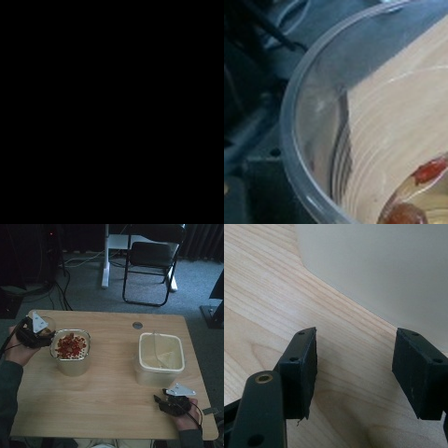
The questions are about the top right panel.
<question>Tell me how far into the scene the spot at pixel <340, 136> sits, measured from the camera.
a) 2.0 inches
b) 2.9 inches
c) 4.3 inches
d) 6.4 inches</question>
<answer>c)</answer>
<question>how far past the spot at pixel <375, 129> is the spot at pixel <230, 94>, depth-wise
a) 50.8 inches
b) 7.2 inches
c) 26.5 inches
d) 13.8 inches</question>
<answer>a)</answer>
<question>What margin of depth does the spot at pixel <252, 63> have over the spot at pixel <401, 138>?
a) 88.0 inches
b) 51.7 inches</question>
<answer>b)</answer>
